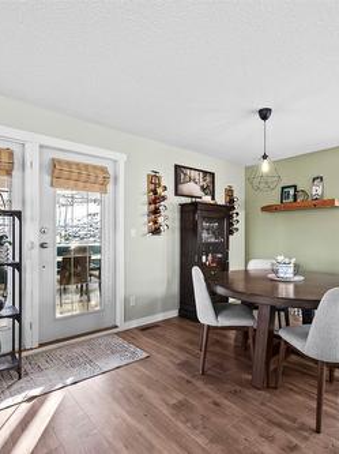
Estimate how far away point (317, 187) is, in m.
4.039
